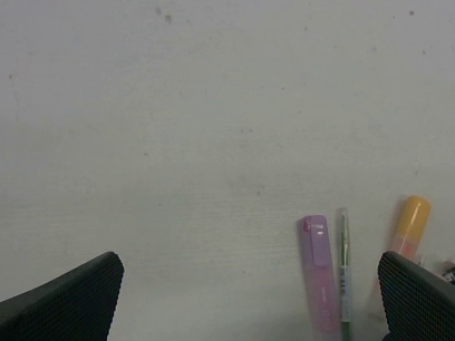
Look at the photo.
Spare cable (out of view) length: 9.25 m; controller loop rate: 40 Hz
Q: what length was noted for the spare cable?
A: 9.25 m
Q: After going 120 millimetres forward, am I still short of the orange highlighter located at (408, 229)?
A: yes
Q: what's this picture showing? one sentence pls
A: Two dark gripper fingers over a speckled off-white surface, with a few pen- or marker-like items grouped at the lower right.
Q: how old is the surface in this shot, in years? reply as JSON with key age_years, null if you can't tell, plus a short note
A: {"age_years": null, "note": "can't tell the surface's age from a photo"}
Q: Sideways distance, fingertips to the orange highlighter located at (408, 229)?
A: Around 137 millimetres right.
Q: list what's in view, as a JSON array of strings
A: ["pink pen-like item with purple cap", "thin clear and green pen-like item", "orange-capped marker-like item", "partly hidden item at the right edge", "two dark gripper fingers", "off-white speckled surface"]
